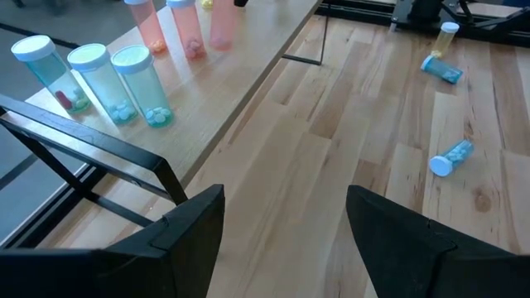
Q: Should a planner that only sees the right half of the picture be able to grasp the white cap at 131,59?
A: no
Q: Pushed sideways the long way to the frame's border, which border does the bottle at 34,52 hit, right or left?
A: right
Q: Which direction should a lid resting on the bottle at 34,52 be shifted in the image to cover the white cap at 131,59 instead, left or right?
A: right
